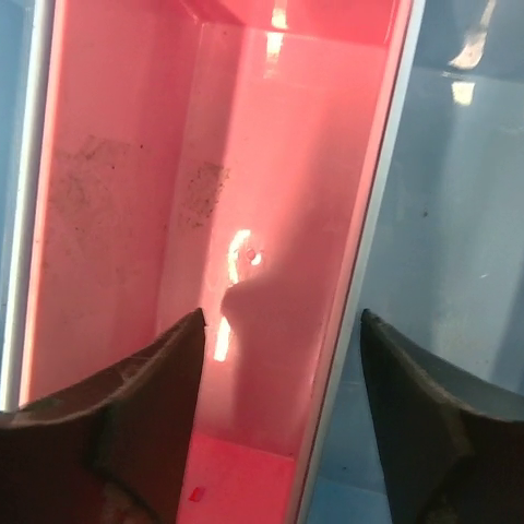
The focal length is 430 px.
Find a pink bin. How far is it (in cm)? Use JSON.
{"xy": [213, 131], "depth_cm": 15.8}
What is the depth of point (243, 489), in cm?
14.8
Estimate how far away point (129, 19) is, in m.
0.112
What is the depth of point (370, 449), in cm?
16.5
